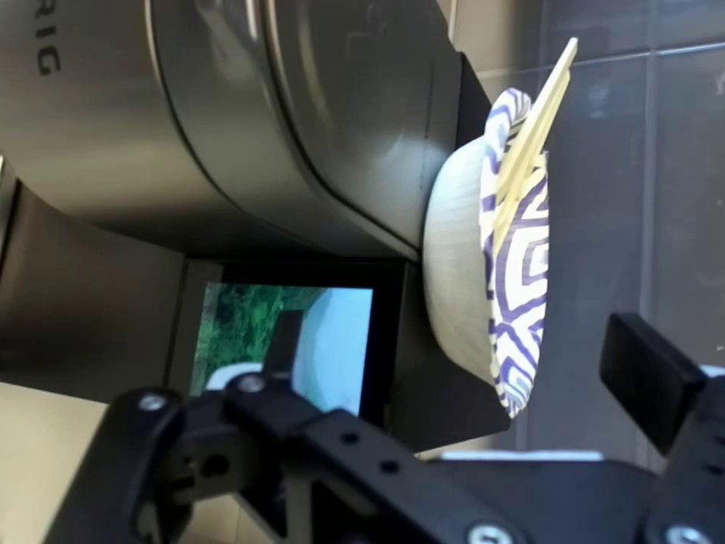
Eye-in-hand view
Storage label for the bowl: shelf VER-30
> Estimate how far from the lens the bowl seen at (458, 258) is.
approx. 8.5 inches
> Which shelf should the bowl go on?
Shelf VER-30
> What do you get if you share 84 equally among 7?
Sharing 84 equally among 7 gives 12 each.
> Depth estimate for the spot at pixel (721, 150), please.
approx. 24.7 inches
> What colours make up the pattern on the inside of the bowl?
Purple and white
> From where the camera stands, is the spot at pixel (31, 519) or the spot at pixel (232, 317) closer?
the spot at pixel (232, 317)
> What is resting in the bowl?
Thin, light wooden sticks
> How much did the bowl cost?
The photo can't show what the bowl cost, so I can't tell.
